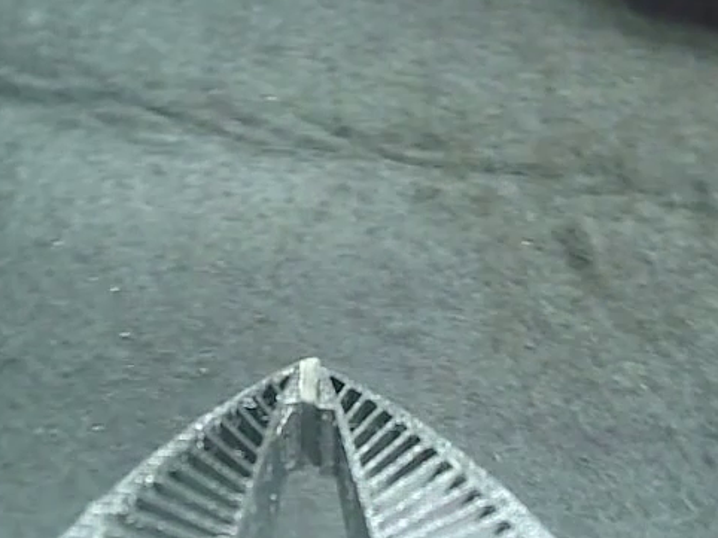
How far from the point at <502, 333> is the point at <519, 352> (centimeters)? The real-world distance between the point at <519, 352> and the point at <502, 333> is approximately 0.6 cm.
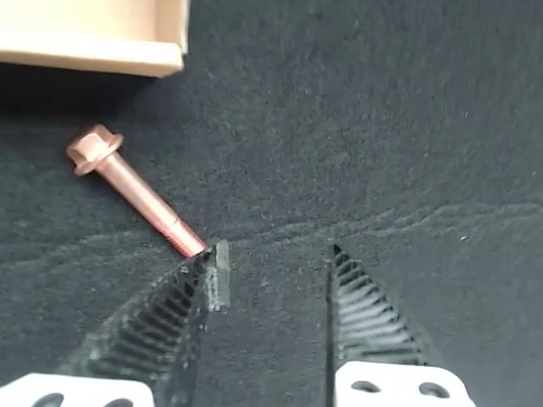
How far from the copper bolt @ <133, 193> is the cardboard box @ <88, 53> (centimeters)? The real-world distance between the cardboard box @ <88, 53> and the copper bolt @ <133, 193> is approximately 5.4 cm.
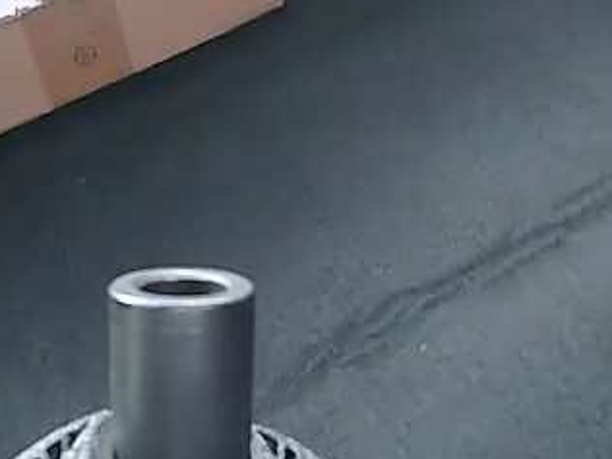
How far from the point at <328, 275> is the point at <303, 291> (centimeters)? The real-world distance between the point at <303, 291> and the point at <328, 275> is approximately 1.1 cm.
